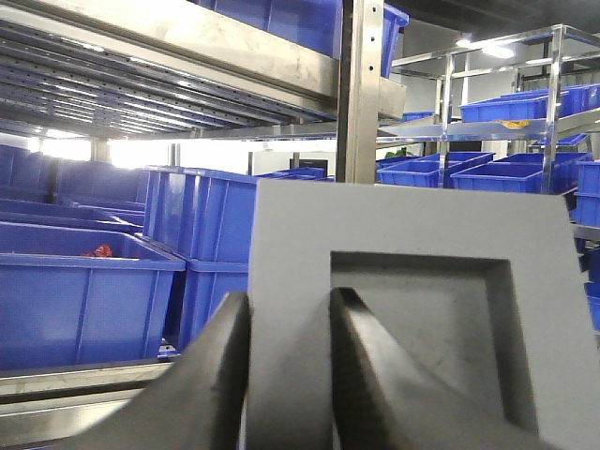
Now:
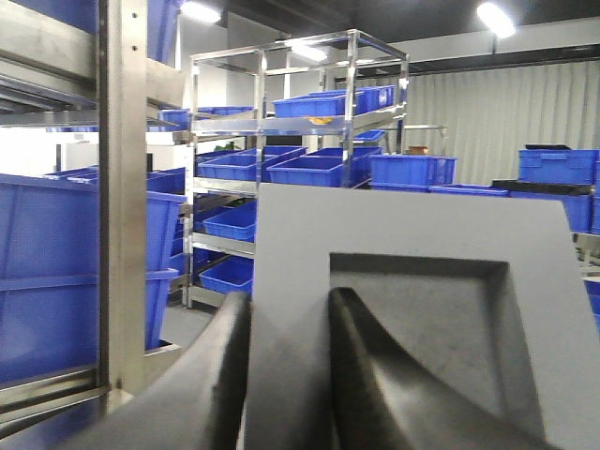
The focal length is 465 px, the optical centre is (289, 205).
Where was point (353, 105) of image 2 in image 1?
[557, 106]
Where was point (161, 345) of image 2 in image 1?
hidden
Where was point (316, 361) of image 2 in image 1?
moved
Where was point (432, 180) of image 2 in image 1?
out of view
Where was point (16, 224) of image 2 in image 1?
hidden
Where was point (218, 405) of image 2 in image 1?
on the gripper
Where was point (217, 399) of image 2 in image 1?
on the gripper
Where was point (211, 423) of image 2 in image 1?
on the gripper
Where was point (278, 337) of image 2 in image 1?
moved
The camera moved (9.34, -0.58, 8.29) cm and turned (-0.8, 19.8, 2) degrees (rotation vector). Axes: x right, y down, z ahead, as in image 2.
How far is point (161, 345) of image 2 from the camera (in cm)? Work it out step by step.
In image 1: hidden, so can't triangulate
Estimated depth ≈ 95.0 cm
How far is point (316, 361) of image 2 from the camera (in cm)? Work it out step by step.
In image 1: it moved, so can't triangulate
Estimated depth ≈ 11.5 cm
